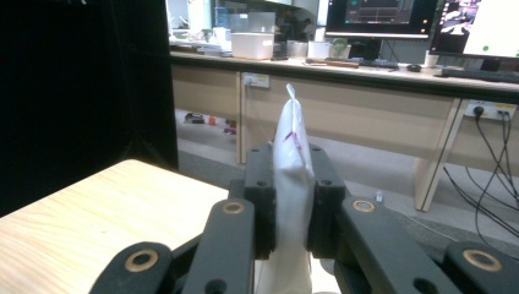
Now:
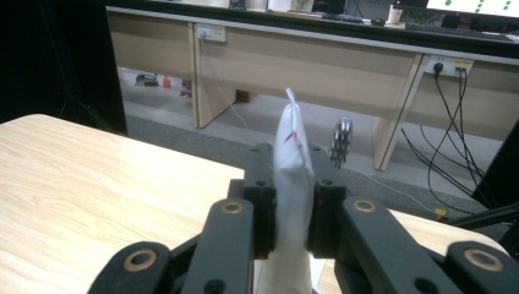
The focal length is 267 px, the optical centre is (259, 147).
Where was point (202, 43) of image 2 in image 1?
[248, 88]
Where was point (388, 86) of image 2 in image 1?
[427, 128]
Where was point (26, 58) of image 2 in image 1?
[107, 105]
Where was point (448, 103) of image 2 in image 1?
[491, 145]
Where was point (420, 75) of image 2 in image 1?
[460, 118]
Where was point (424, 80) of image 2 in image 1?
[464, 122]
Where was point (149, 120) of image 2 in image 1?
[197, 155]
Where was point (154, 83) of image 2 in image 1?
[201, 121]
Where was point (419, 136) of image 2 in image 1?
[465, 178]
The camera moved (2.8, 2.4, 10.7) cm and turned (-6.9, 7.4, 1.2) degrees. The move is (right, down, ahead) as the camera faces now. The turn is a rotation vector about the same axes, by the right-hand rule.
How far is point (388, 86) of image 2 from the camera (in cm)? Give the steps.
Match in image 1: (427, 128)
Lens distortion: small
Corrected for the turn = (427, 128) rotated by (6.9, -7.4, -1.2) degrees = (384, 95)
Shift in y = 95 − 86 = 9 px, too small to triangulate
Depth ≈ 134.1 cm
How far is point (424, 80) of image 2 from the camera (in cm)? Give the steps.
Match in image 1: (464, 122)
Lens distortion: small
Corrected for the turn = (464, 122) rotated by (6.9, -7.4, -1.2) degrees = (416, 89)
Shift in y = 89 − 80 = 9 px, too small to triangulate
Depth ≈ 126.1 cm
